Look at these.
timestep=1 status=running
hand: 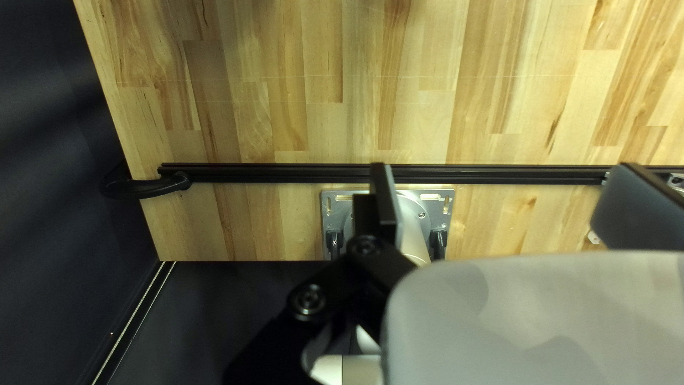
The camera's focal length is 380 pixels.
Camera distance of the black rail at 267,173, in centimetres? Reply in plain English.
50.6 cm.
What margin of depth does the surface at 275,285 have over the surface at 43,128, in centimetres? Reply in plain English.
39.3 cm.
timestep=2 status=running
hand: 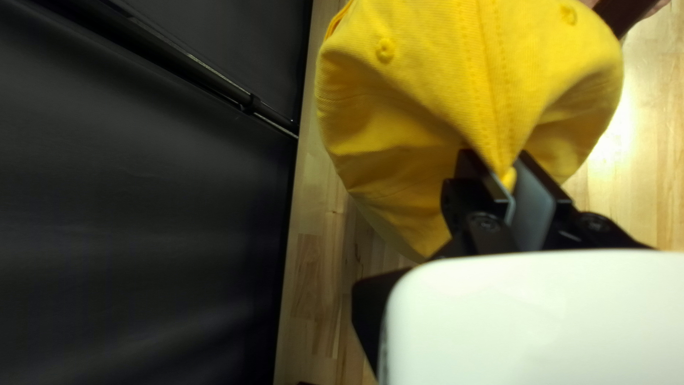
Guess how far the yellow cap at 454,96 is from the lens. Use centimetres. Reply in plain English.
The yellow cap at 454,96 sits about 12.1 cm away.
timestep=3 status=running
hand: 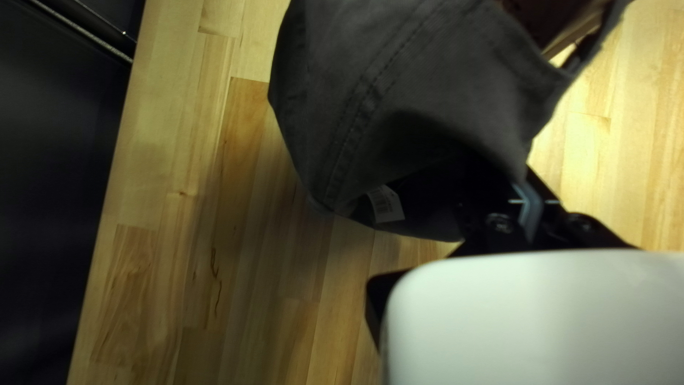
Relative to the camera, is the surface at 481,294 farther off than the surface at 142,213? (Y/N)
N
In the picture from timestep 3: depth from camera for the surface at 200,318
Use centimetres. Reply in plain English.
About 39.8 cm from the camera.
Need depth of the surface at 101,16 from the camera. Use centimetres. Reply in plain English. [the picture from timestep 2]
That's 37.8 cm.
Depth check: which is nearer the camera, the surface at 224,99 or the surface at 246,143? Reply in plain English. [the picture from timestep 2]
That would be the surface at 224,99.
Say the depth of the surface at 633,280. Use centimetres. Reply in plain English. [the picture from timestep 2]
It's roughly 7.2 cm from the lens.
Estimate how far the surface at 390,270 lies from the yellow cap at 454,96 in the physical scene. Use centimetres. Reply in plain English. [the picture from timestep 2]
I'd say 54.5 cm.
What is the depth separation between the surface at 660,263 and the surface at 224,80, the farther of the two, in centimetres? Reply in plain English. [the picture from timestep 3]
33.6 cm farther.
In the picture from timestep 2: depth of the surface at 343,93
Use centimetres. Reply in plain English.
I'd say 14.2 cm.
